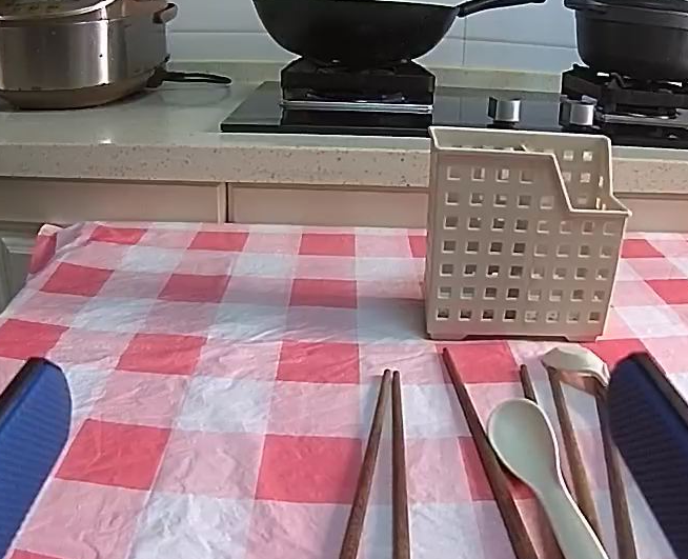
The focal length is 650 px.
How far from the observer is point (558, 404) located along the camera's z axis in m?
0.403

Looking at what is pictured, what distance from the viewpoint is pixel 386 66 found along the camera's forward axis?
88.1cm

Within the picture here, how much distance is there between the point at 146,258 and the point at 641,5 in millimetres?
748

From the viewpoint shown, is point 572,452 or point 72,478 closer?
point 72,478

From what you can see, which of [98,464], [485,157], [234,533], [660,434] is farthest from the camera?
[485,157]

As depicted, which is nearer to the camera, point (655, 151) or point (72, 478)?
point (72, 478)

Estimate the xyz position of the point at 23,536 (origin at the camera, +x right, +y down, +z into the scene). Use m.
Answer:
(-0.157, 0.134, 0.279)

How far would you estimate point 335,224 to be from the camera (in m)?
0.708

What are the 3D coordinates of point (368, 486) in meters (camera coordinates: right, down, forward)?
(0.013, 0.111, 0.335)

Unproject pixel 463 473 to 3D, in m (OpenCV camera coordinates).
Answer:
(0.066, 0.109, 0.349)

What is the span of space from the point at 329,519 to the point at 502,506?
8.8 cm

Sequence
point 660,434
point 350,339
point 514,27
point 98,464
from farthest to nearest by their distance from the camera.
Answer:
1. point 514,27
2. point 350,339
3. point 98,464
4. point 660,434

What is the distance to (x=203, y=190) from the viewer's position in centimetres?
69.4

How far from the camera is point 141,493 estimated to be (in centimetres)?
32.1

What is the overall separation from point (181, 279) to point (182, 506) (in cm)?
29.0

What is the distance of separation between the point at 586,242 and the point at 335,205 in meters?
0.317

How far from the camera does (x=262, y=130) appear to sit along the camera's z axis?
732mm

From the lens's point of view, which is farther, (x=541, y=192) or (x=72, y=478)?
(x=541, y=192)

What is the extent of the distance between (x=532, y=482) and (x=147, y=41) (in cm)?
88.5

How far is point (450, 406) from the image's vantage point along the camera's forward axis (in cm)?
40.8

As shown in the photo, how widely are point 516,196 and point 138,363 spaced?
28.6cm

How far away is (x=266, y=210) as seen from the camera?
703 mm

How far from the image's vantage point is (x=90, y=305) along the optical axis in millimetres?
513
